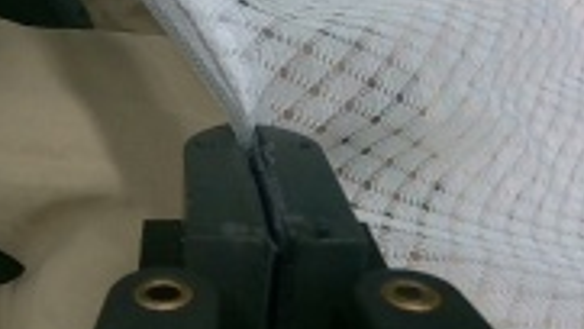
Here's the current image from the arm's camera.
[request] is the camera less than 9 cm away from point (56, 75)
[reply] no
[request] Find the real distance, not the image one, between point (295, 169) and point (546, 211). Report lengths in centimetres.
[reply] 16.9 cm
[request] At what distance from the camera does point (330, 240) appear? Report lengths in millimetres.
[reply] 80 mm
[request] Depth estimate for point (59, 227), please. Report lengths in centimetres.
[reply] 17.1 cm
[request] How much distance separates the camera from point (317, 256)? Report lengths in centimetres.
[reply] 8.0 cm
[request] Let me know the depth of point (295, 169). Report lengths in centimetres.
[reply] 9.6 cm
